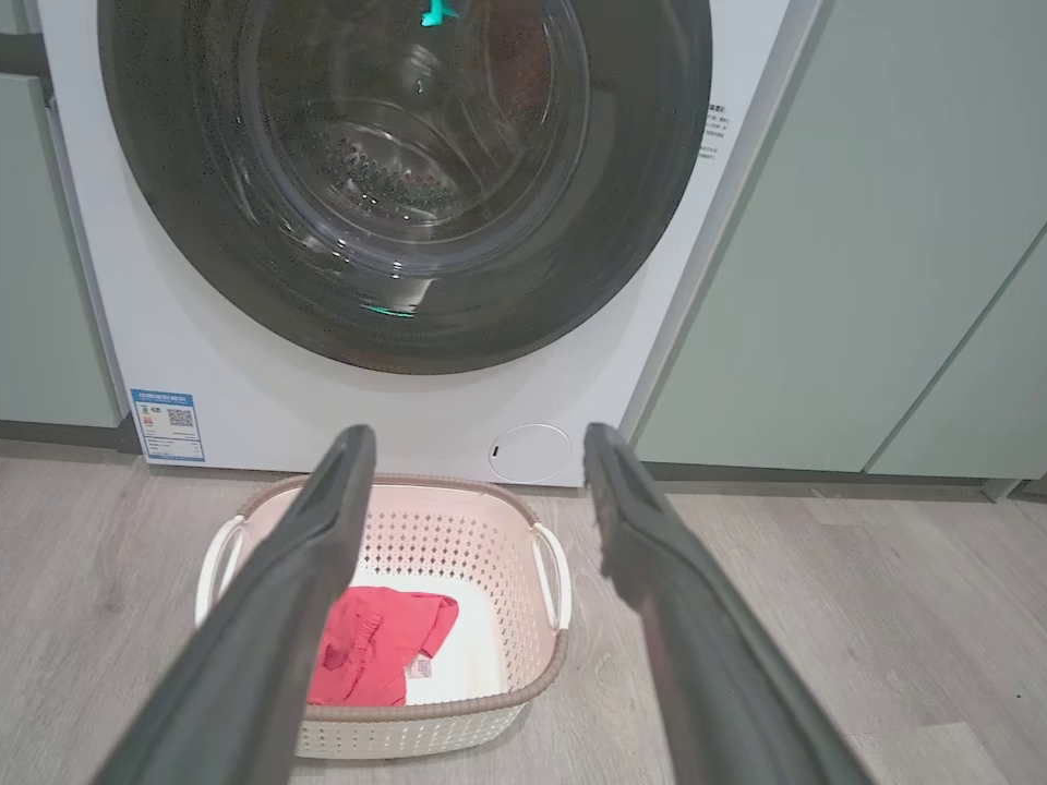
What's the filter cover at [532, 453]'s width? Use mm. Tell me briefly. It's about 108 mm across.
